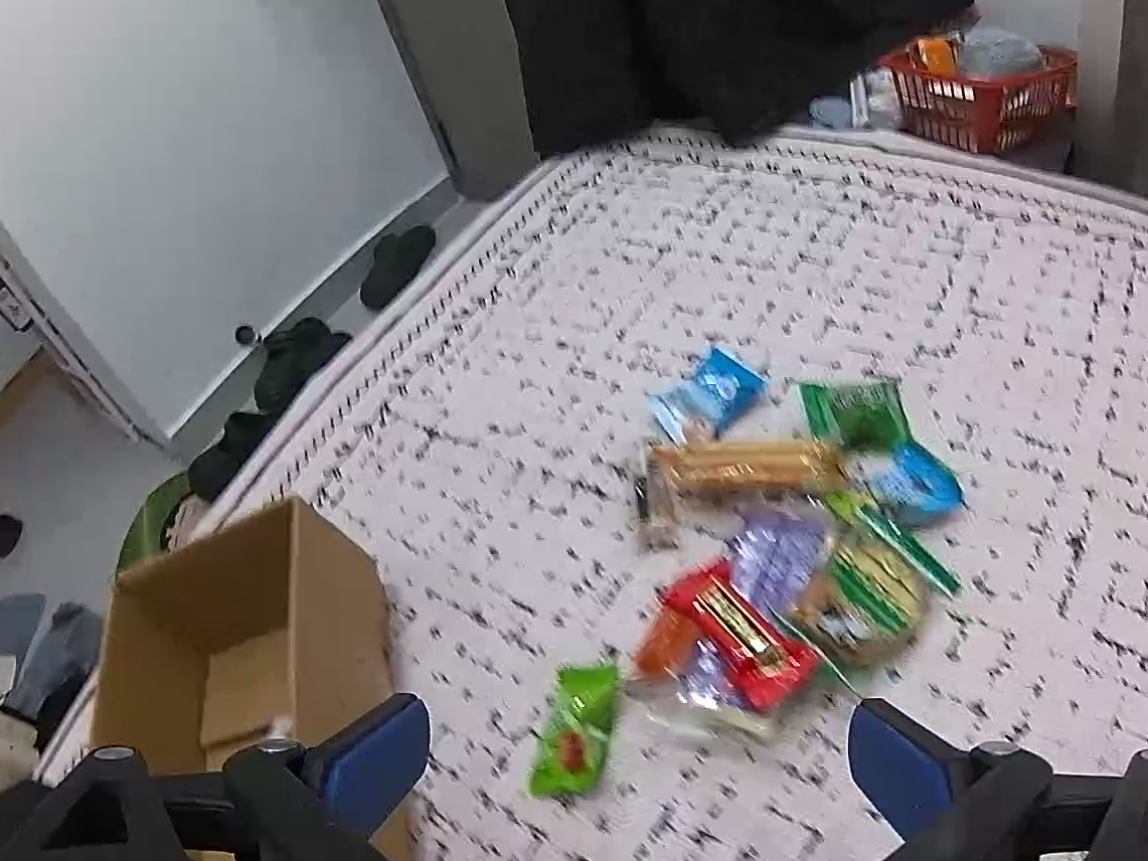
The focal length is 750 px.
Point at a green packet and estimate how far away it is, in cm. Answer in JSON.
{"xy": [572, 744], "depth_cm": 31.7}
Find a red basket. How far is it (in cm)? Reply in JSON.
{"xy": [969, 114], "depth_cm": 51.9}
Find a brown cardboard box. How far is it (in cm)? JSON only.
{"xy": [260, 623], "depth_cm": 41.3}
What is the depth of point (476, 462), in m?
0.463
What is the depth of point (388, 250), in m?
1.422
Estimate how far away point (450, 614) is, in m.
0.404
